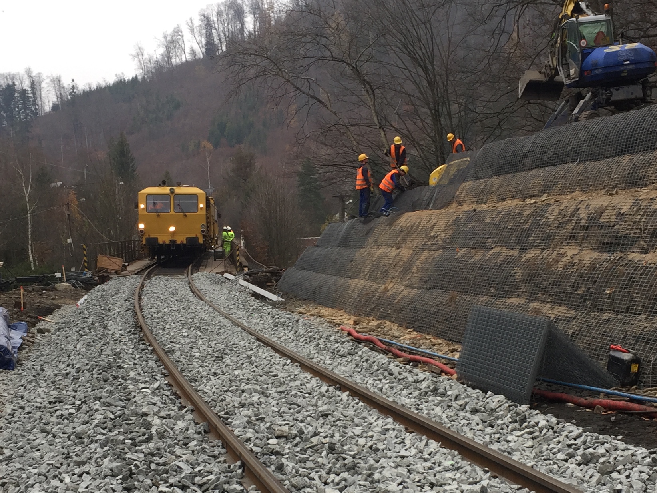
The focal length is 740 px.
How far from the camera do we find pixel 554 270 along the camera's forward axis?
33.9ft

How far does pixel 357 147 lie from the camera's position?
28.3 m

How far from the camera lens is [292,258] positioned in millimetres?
43423

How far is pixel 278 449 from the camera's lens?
640 centimetres

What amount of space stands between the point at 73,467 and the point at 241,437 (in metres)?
1.50

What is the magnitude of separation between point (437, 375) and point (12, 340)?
7935 millimetres

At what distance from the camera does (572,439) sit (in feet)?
20.9

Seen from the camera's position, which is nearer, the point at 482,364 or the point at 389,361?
the point at 482,364

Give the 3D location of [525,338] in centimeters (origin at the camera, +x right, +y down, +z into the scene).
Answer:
(217, 102, 800)

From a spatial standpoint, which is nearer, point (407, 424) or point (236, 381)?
point (407, 424)

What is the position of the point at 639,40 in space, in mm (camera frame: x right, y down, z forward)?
(9948, -6464, 24385)

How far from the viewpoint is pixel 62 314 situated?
1872 cm

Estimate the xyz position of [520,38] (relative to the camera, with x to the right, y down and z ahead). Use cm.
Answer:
(662, -704, 2640)

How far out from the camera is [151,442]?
22.1ft

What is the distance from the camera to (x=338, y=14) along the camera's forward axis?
2801 centimetres

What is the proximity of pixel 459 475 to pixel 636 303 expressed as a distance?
4.03m

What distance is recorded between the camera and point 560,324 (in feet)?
30.8

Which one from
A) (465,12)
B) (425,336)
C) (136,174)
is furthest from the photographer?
(136,174)

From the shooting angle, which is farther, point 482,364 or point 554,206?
point 554,206

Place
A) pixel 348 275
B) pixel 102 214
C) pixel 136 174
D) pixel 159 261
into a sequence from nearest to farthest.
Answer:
pixel 348 275 < pixel 159 261 < pixel 102 214 < pixel 136 174

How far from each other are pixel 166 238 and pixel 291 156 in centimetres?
2632

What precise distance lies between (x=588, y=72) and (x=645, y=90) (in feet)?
4.30

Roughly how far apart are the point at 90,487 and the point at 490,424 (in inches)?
150
